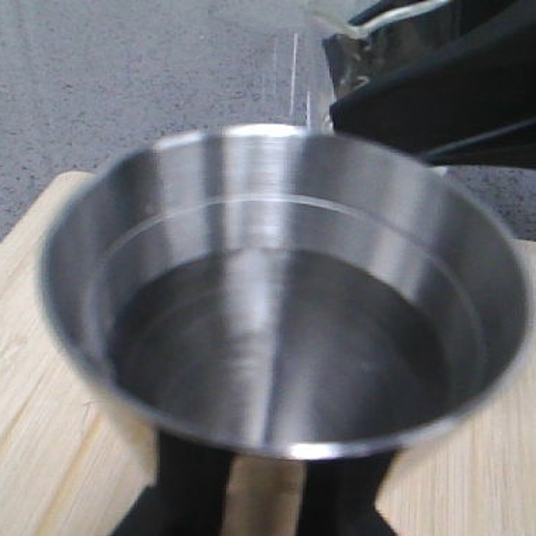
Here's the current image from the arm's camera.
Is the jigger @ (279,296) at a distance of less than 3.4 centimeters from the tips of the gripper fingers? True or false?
False.
